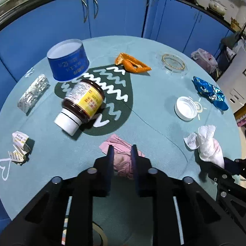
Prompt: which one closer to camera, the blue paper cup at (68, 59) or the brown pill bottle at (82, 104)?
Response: The brown pill bottle

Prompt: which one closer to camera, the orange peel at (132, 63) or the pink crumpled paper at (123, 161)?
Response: The pink crumpled paper

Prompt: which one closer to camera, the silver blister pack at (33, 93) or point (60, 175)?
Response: Point (60, 175)

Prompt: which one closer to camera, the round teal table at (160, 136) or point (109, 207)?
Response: Point (109, 207)

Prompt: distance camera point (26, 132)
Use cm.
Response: ~14.5 centimetres

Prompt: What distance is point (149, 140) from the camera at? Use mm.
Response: ~152 millimetres

